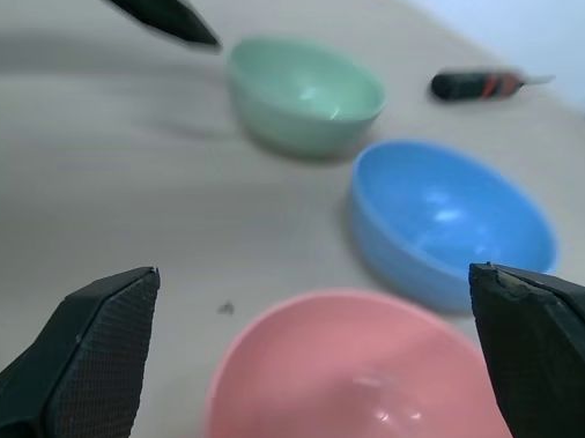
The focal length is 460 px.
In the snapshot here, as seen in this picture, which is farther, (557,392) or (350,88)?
(350,88)

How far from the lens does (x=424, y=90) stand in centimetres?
57.0

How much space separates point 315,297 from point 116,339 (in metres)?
0.134

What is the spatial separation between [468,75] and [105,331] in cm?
53.6

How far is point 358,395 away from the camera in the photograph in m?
0.218

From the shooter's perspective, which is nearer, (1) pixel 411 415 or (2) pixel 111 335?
(2) pixel 111 335

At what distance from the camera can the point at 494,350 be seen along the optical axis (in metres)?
0.089

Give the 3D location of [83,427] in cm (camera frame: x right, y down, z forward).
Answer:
(-3.0, 3.0, 6.2)

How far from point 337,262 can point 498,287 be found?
209 mm

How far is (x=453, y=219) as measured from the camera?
341 mm

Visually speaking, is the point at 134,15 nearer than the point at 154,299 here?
No

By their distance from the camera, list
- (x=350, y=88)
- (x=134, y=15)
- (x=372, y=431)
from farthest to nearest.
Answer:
(x=350, y=88) > (x=134, y=15) > (x=372, y=431)

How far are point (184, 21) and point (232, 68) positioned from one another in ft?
0.186

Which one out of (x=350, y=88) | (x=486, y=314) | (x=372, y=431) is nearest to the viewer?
(x=486, y=314)

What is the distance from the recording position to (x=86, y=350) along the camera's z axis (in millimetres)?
64

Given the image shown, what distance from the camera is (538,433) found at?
0.074 meters

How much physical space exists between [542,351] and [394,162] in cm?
25.9

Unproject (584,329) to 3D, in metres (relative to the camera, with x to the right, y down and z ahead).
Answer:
(0.043, 0.016, 0.068)

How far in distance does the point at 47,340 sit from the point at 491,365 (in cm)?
8.1

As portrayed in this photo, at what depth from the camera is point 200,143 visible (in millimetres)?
352

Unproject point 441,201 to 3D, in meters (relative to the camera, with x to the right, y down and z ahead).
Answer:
(0.109, -0.013, 0.341)

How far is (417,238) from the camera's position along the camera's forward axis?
1.051 ft

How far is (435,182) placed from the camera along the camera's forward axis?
0.338 metres
